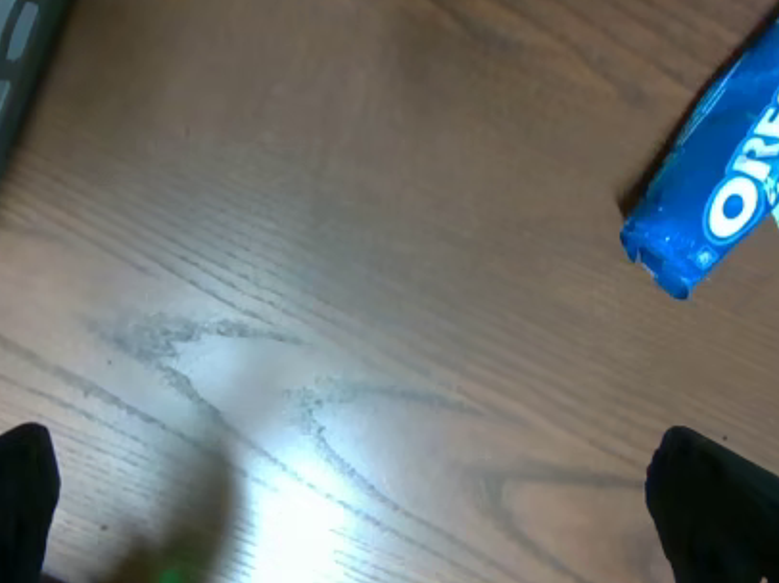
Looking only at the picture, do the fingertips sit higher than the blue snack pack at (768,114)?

no

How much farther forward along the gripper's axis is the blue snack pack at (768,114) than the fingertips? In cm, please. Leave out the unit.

22.1

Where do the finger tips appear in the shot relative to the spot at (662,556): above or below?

above

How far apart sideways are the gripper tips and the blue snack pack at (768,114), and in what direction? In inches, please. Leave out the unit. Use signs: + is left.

-7.9

